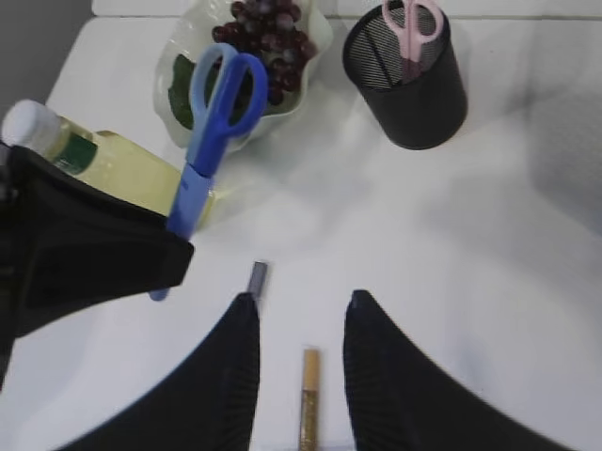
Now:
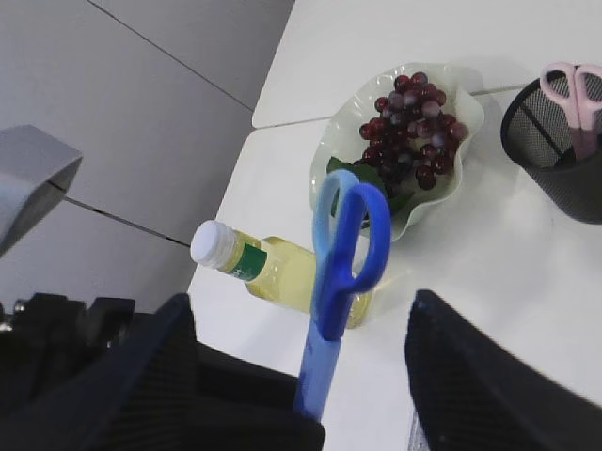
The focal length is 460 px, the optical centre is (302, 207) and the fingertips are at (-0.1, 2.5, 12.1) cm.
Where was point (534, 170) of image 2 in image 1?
[368, 91]
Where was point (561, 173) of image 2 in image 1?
[390, 93]
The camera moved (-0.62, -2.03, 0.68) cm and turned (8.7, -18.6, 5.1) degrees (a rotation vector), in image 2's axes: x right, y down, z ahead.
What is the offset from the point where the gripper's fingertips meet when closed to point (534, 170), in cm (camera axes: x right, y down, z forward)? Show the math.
Match in image 1: (368, 91)
Lens distortion: small
Without the rotation = (368, 91) rotated by (-8.7, 18.6, -5.1) degrees = (521, 143)
Disparity in y = 143 - 170 = -27 px
Pixels from centre = 143 - 207 = -64 px
Depth = (focal length * move down - pixels from centre * move ahead) / disparity = (460 * (-2.03) - (-64) * 0.68) / (-27) = (-933.8 - (-43.52)) / (-27) = -890.28 / (-27) = 33.0 cm
Right of the camera ~ 16.4 cm
Down from the camera ~ -2.6 cm
From the fingertips = (right, down, depth) - fingertips = (16.4, -2.6, 33.0) - (-0.1, 2.5, 12.1) = (16.5, -5.1, 20.9) cm
Between the fingers? no
